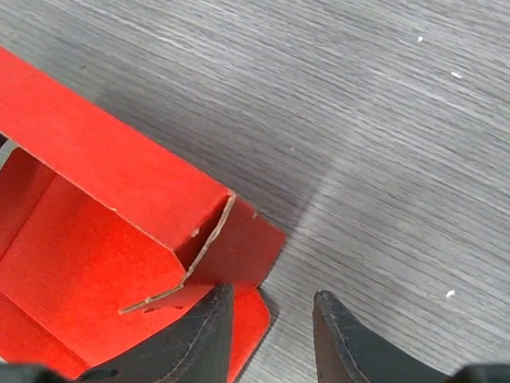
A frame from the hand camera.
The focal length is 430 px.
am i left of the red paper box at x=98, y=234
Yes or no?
No.
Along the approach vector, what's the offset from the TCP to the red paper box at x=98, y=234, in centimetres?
Still 5.8 cm.
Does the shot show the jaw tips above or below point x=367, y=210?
The jaw tips appear below point x=367, y=210 in the shot.
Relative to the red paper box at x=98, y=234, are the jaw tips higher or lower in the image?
The jaw tips are lower in the image.
